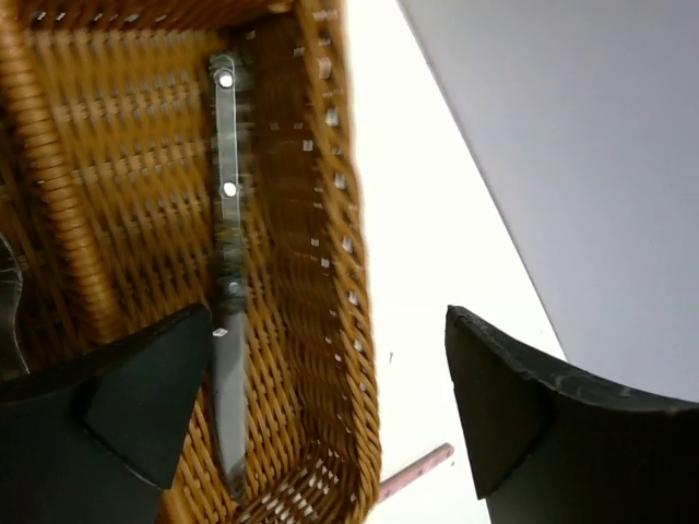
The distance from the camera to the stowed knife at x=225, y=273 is 20.6cm.
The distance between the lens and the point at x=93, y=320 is 13.1cm.
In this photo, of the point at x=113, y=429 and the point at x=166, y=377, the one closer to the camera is the point at x=113, y=429.
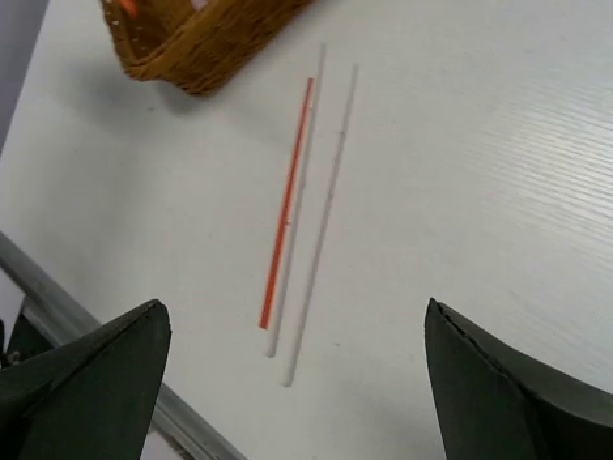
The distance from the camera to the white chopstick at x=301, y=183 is 38.0cm.
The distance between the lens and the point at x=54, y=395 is 8.4cm.
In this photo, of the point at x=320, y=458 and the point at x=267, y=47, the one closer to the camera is the point at x=320, y=458.
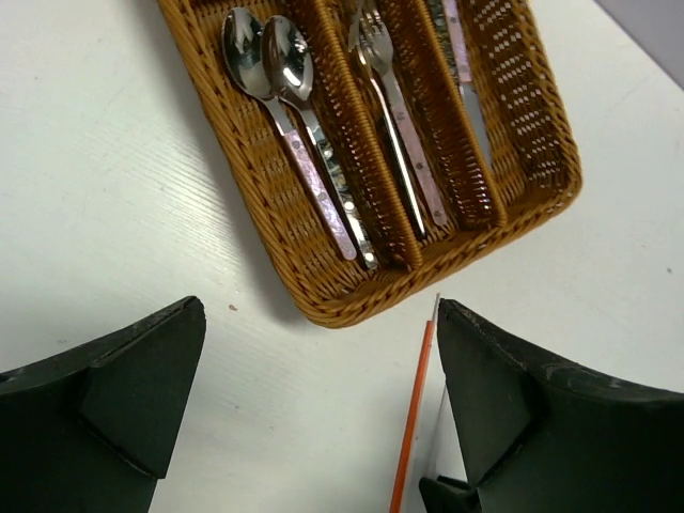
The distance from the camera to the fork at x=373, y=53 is 36.0cm.
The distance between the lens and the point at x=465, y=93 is 39.7cm.
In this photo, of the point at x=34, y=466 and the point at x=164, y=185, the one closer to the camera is the point at x=34, y=466.
